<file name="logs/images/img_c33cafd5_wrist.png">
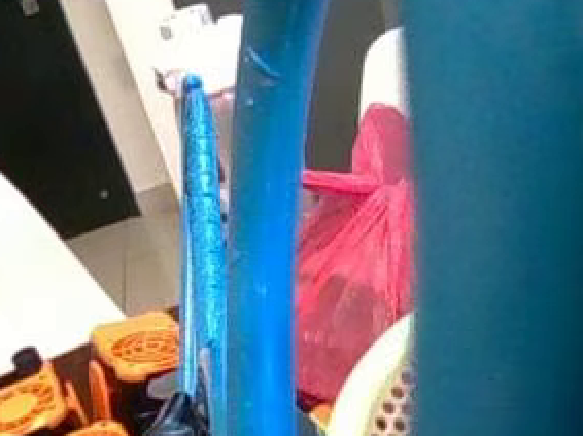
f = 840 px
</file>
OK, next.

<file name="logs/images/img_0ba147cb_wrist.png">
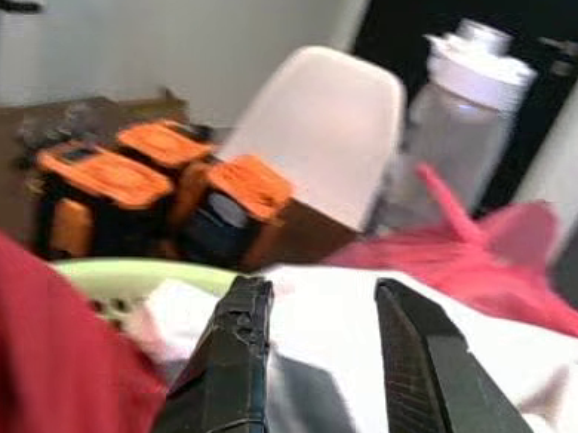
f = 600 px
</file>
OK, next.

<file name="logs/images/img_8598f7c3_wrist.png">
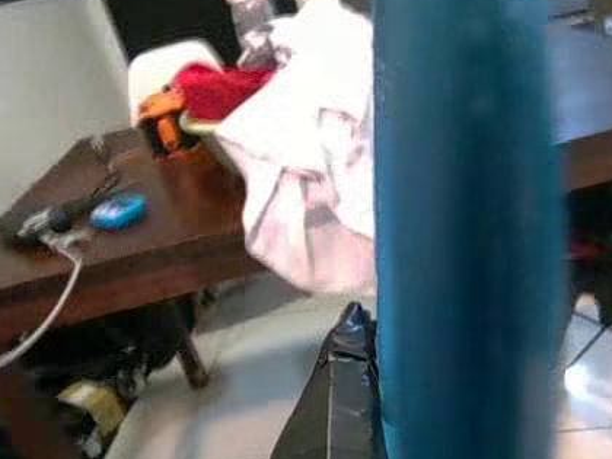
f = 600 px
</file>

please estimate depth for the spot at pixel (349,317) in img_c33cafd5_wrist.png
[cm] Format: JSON {"result_cm": 49.7}
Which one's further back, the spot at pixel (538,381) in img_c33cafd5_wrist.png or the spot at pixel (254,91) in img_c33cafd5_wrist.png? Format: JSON {"result": "spot at pixel (254,91) in img_c33cafd5_wrist.png"}
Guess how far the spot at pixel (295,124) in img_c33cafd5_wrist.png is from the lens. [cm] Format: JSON {"result_cm": 7.1}
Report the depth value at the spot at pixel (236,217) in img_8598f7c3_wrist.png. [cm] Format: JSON {"result_cm": 69.0}
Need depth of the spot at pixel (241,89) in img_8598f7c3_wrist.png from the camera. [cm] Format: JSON {"result_cm": 74.7}
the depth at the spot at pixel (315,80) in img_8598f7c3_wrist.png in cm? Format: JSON {"result_cm": 67.5}
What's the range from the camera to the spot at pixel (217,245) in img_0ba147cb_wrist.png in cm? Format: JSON {"result_cm": 43.1}
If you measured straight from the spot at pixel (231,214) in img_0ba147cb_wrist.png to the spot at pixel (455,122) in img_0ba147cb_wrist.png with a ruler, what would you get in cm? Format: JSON {"result_cm": 17.1}
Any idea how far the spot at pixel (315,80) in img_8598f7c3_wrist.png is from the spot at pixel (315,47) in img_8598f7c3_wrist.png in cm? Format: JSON {"result_cm": 7.2}
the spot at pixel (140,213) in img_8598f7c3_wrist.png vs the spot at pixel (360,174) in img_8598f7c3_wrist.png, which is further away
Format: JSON {"result": "spot at pixel (140,213) in img_8598f7c3_wrist.png"}
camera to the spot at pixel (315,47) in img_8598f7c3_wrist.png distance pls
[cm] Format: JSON {"result_cm": 72.4}
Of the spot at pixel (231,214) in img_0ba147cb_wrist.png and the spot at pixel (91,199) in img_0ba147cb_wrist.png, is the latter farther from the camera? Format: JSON {"result": false}
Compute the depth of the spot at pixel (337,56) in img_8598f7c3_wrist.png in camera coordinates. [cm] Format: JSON {"result_cm": 69.5}
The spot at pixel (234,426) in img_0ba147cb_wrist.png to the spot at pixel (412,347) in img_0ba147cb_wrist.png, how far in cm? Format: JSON {"result_cm": 2.9}
